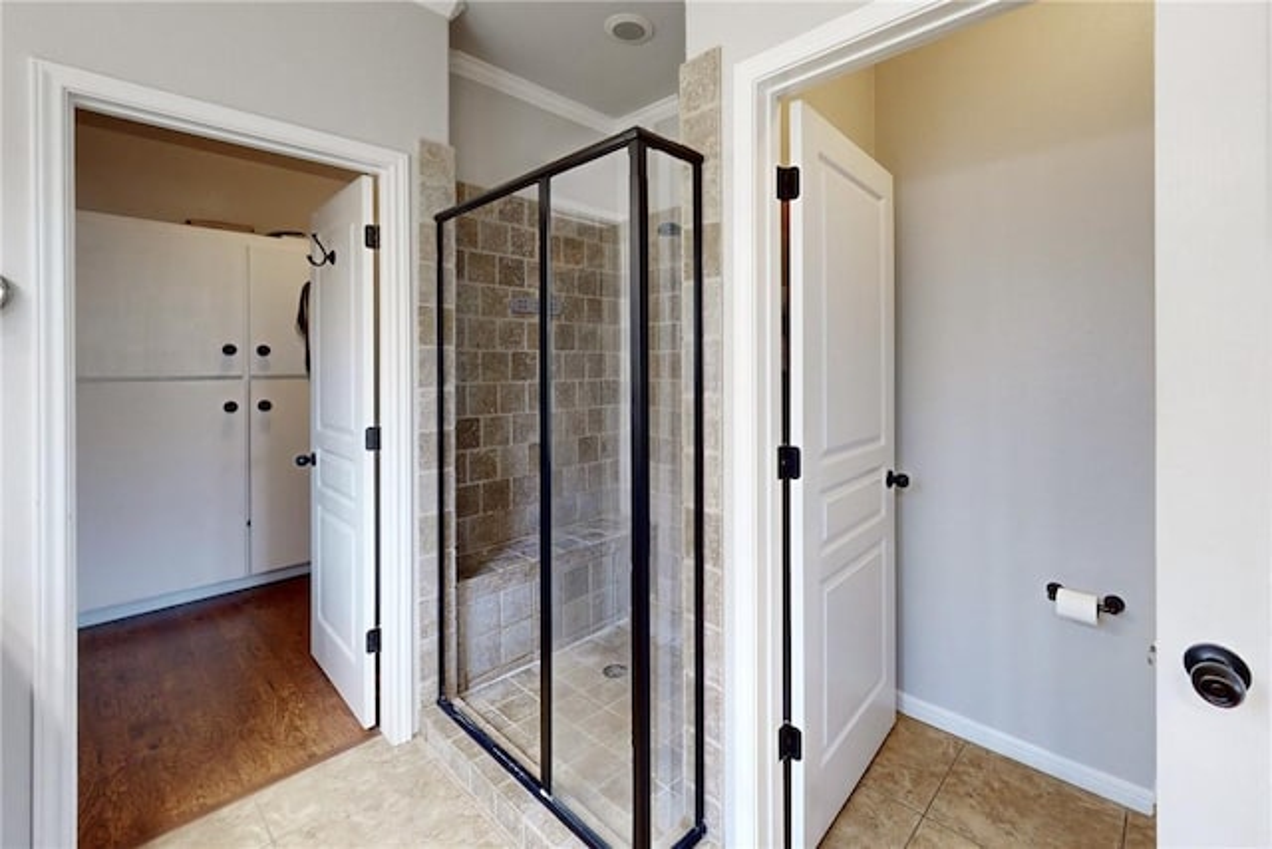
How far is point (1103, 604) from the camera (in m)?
1.766
